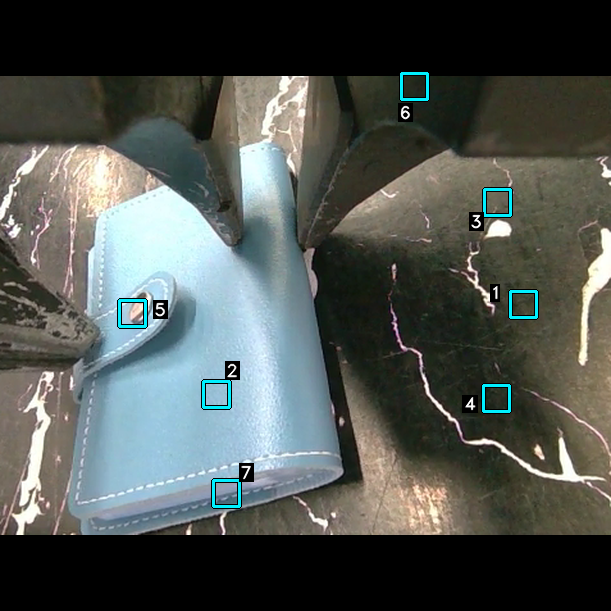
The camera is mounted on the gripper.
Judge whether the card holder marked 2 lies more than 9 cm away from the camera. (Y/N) Y
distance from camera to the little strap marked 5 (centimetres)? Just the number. 14.1
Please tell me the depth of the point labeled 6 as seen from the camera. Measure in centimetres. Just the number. 4.7
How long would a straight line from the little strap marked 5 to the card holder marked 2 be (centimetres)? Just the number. 3.9
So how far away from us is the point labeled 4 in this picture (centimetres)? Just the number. 11.7
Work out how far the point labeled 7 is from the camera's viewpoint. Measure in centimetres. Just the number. 12.1
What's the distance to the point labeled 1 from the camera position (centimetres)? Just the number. 12.3
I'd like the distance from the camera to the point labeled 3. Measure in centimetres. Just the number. 13.6
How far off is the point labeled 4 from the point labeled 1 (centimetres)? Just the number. 2.4
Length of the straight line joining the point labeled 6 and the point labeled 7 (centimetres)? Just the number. 10.3
